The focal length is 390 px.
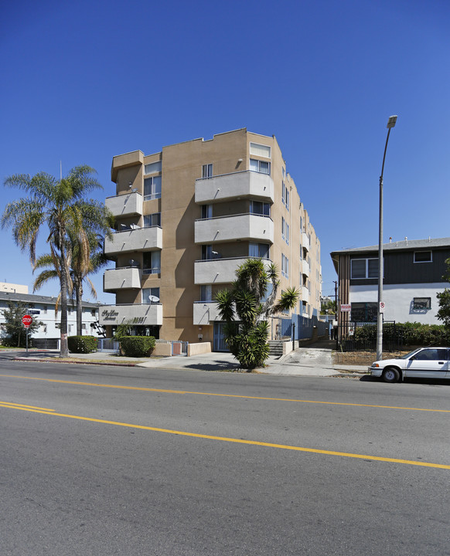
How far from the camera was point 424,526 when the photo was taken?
11.8 feet

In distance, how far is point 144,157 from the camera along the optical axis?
109 ft

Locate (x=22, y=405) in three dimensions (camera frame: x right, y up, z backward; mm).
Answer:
(-4783, -3016, -9086)

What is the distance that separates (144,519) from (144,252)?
97.6ft

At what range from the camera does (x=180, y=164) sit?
1229 inches

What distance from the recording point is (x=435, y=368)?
45.4 feet

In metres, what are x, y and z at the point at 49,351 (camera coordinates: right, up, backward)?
(-14.41, -6.05, -31.58)

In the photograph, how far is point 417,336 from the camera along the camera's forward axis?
21.5 metres

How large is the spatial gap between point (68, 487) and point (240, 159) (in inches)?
1069

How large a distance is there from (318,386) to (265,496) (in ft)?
30.4

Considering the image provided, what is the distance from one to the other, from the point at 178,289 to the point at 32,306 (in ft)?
102

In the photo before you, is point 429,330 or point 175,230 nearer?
point 429,330

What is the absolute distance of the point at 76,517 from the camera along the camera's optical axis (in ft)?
12.3

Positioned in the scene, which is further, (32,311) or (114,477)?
(32,311)

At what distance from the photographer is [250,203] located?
2869cm

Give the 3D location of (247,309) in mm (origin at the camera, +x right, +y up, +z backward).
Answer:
(1089, -1495, -18406)

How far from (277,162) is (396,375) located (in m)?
21.3

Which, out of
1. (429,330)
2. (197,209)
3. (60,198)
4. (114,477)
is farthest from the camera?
(197,209)

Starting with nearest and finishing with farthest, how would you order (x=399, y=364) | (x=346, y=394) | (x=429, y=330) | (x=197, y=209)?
(x=346, y=394) < (x=399, y=364) < (x=429, y=330) < (x=197, y=209)

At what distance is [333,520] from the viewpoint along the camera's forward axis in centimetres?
369

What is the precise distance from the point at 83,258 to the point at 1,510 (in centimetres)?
2295

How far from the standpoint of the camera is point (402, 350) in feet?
69.6

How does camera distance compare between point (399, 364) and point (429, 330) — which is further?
point (429, 330)
